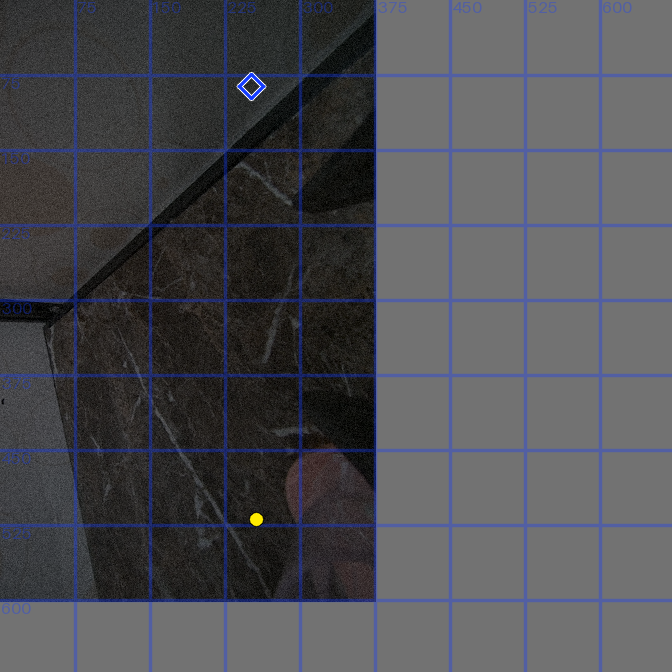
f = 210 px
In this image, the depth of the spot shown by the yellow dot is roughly 17.1 centimetres.
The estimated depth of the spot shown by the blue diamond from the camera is 23.0 centimetres.
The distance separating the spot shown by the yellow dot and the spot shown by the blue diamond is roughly 41.6 centimetres.
